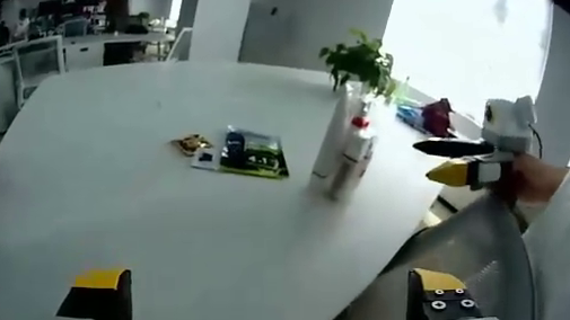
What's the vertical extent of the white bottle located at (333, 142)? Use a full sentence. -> As it sits, the white bottle located at (333, 142) is 0.175 m tall.
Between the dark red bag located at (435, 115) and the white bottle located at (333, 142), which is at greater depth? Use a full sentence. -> Between the dark red bag located at (435, 115) and the white bottle located at (333, 142), the object deeper in the scene is the dark red bag.
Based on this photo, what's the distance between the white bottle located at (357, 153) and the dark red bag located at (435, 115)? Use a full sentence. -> A string stretched from the white bottle located at (357, 153) to the dark red bag located at (435, 115) would measure 1.016 m.
